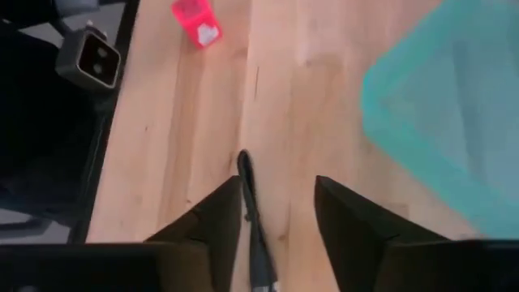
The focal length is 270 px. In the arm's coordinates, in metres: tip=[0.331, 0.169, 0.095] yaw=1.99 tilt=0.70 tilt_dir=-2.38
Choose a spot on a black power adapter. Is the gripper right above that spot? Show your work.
Black power adapter: at (89, 57)
Where the gripper would land: (308, 207)
Error right in the image ≈ -0.193 m
Error up in the image ≈ 0.139 m
Image right, in the arm's axes = (cos(yaw), sin(yaw)) = (cos(1.99), sin(1.99)) = (-0.407, 0.913)
Image up, in the arm's axes = (-sin(yaw), cos(yaw)) = (-0.913, -0.407)
Move = error right × image right + error up × image up = -0.193 × (-0.407, 0.913) + 0.139 × (-0.913, -0.407) = (-0.048, -0.233) m
New position = tip + move = (0.331, 0.169) + (-0.048, -0.233) = (0.283, -0.064) m
Length of the move = √((-0.048)² + (-0.233)²) = 0.238 m
Lined up (within 0.02 m)? 0.238 ≥ 0.02, so no
